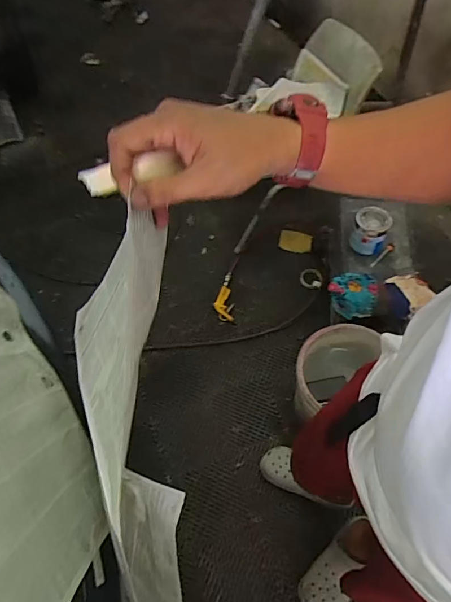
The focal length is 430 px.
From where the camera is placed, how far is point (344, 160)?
357mm

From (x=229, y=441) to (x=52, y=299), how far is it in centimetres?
88.3

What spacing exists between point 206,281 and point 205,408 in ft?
1.67

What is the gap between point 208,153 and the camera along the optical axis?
32.0cm

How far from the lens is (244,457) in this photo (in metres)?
1.37

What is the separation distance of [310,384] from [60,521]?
85.6 centimetres

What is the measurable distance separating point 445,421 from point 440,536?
0.11 meters

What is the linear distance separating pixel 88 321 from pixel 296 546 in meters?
0.98

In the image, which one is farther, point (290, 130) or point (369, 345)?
point (369, 345)

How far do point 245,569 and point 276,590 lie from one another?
9.9 centimetres

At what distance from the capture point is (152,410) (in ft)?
4.64

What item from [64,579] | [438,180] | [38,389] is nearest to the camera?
[438,180]

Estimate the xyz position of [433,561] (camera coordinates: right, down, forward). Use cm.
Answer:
(18.2, 22.7, 37.3)

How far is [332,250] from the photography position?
1769 millimetres

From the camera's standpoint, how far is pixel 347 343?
1.33 m

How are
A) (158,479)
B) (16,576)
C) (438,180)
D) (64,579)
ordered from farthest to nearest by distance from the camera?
(158,479) > (64,579) > (16,576) > (438,180)

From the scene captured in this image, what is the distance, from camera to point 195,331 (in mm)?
1586

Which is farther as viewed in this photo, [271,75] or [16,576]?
[271,75]

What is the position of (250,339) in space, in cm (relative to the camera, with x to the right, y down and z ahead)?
(9.3, 14.2, 159.0)

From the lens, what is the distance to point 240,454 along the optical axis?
4.517 feet

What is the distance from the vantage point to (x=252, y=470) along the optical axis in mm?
1354

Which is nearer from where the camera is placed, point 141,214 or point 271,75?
point 141,214

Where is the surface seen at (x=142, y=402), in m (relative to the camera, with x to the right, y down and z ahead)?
(-0.274, 0.335, 1.410)
